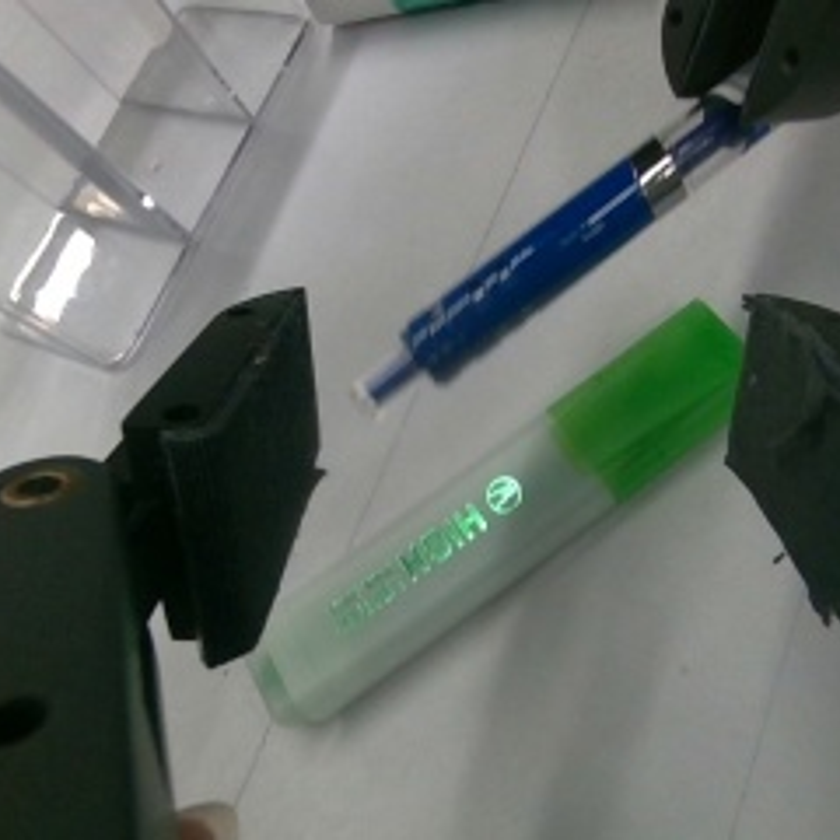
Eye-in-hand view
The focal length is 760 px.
Input: What is the Euclidean distance between the green-capped highlighter at (376, 607) and the blue pen at (638, 190)?
A. 5.1 inches
B. 2.6 inches
C. 3.6 inches
D. 7.1 inches
Output: C
Input: Length of the blue pen at (638, 190)?
A. 5.2 inches
B. 2.9 inches
Output: B
Input: How far is the green-capped highlighter at (376, 607) from me, looking through this camera?
A. 5.9 inches
B. 2.9 inches
Output: A
Input: How far does the camera sit from the blue pen at (638, 190)?
A. 1.8 inches
B. 4.6 inches
C. 1.1 inches
D. 2.9 inches
Output: B
